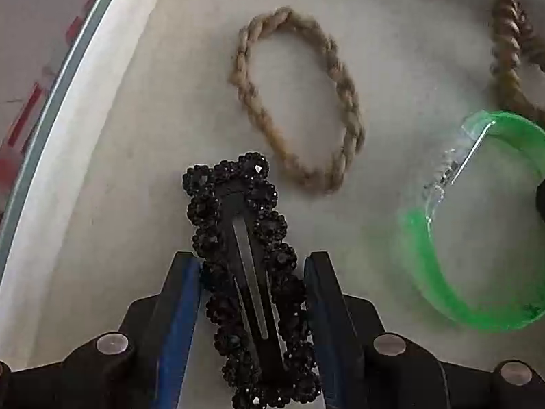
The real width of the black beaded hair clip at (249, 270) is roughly 2.5 centimeters.
